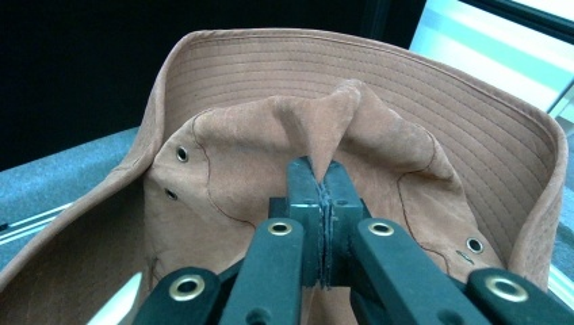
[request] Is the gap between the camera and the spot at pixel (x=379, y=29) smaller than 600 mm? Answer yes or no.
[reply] No
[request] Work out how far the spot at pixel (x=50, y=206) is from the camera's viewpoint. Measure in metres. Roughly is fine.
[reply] Roughly 1.22 m
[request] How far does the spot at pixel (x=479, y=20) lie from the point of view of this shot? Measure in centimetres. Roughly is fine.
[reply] Roughly 119 cm
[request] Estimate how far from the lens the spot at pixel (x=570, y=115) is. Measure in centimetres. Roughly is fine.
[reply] Roughly 110 cm
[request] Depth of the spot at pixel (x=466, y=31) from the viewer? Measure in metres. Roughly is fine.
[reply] Roughly 1.25 m
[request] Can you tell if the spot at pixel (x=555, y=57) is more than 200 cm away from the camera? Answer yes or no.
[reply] No
